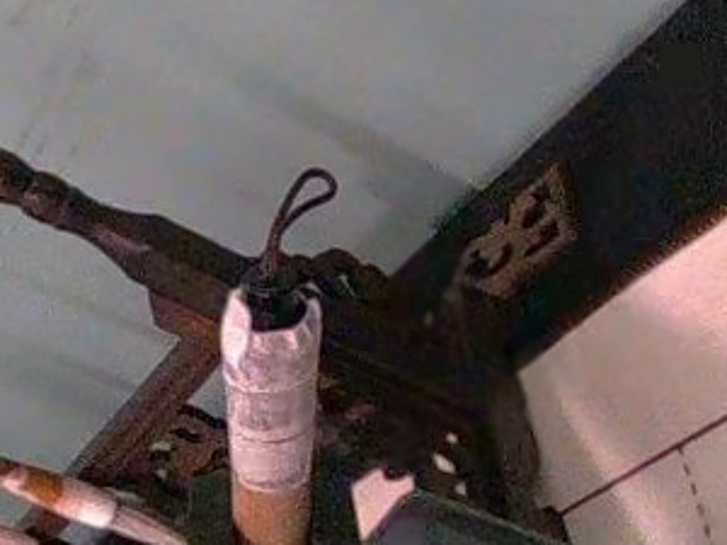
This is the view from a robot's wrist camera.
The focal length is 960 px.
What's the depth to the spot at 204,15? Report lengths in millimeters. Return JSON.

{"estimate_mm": 324}

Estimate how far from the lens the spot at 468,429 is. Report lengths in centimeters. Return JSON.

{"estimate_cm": 28.3}

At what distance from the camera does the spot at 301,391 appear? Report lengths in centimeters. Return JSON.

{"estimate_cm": 14.6}

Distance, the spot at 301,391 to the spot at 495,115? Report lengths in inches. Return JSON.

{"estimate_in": 9.4}

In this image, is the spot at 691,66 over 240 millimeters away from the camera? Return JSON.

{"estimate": true}

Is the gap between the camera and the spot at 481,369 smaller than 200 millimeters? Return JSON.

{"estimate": false}

